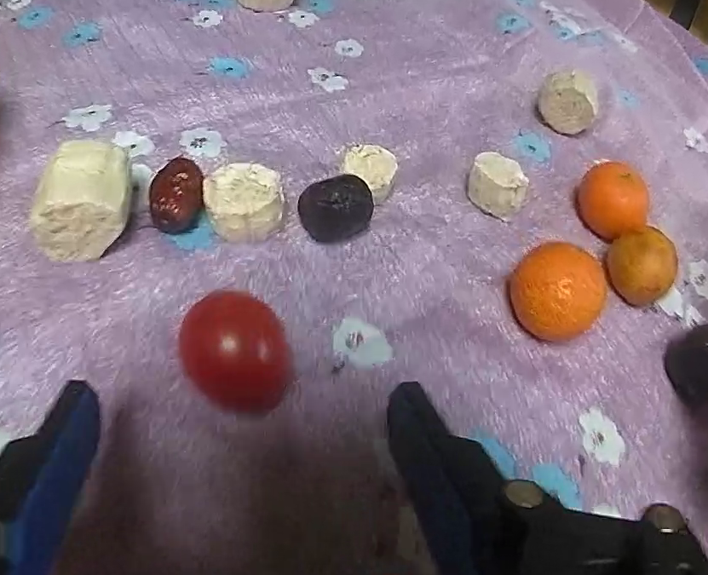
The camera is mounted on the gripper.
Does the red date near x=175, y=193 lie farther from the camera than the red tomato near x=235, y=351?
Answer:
yes
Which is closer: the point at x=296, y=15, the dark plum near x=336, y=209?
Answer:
the dark plum near x=336, y=209
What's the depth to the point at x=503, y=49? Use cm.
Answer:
~28.7 centimeters
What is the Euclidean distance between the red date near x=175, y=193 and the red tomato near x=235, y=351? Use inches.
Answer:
~2.6 inches
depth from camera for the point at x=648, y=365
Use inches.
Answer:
~7.0 inches
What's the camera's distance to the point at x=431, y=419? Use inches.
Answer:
~4.1 inches
